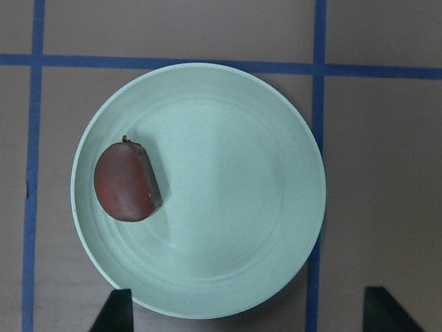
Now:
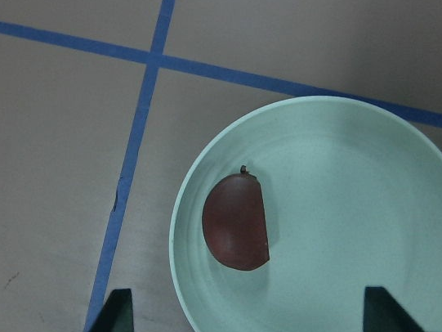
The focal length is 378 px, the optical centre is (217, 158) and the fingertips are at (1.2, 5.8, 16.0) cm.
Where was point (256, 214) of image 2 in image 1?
[137, 173]
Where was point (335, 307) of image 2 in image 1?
[228, 240]
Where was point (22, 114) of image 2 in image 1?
out of view
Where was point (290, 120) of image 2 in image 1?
[159, 90]
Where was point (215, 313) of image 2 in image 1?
[128, 266]
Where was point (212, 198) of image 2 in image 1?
[98, 167]
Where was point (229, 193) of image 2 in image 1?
[112, 160]
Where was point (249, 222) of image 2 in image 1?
[131, 180]
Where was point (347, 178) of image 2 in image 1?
[218, 131]
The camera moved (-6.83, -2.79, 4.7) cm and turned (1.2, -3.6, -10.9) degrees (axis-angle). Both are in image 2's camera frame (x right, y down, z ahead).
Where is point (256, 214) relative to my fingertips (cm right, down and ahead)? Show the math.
In image 1: (137, 173)
Lens distortion: small
Corrected for the turn = (137, 173) rotated by (-1.2, 3.6, 10.9) degrees = (159, 168)
Disparity in x = 159 - 256 = -97 px
Pixels from centre = 159 - 217 = -58 px
Depth = (focal length * move right - pixels from centre * move ahead) / disparity = (378 * (-6.83) - (-58) * 4.7) / (-97) = (-2581.74 - (-272.6)) / (-97) = -2309.14 / (-97) = 23.8 cm
Right of the camera = (x - centre x) * depth / focal length = (256 - 217) * 23.8 / 378 = 2.5 cm
Down from the camera = (y - centre y) * depth / focal length = (214 - 158) * 23.8 / 378 = 3.5 cm
Offset = (right, down, depth) - fingertips = (2.5, 3.5, 23.8) - (1.2, 5.8, 16.0) = (1.3, -2.3, 7.8) cm
Would closing now pinch that exact spot? no
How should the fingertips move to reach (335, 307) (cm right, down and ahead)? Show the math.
In image 1: (228, 240)
Lens distortion: small
Corrected for the turn = (228, 240) rotated by (-1.2, 3.6, 10.9) degrees = (235, 251)
Disparity in x = 235 - 335 = -100 px
Pixels from centre = 235 - 217 = 18 px
Depth = (focal length * move right - pixels from centre * move ahead) / disparity = (378 * (-6.83) - 18 * 4.7) / (-100) = (-2581.74 - 84.6) / (-100) = -2666.34 / (-100) = 26.7 cm
Right of the camera = (x - centre x) * depth / focal length = (335 - 217) * 26.7 / 378 = 8.3 cm
Down from the camera = (y - centre y) * depth / focal length = (307 - 158) * 26.7 / 378 = 10.5 cm
Offset = (right, down, depth) - fingertips = (8.3, 10.5, 26.7) - (1.2, 5.8, 16.0) = (7.1, 4.7, 10.7) cm
Would closing now pinch that exact spot? no
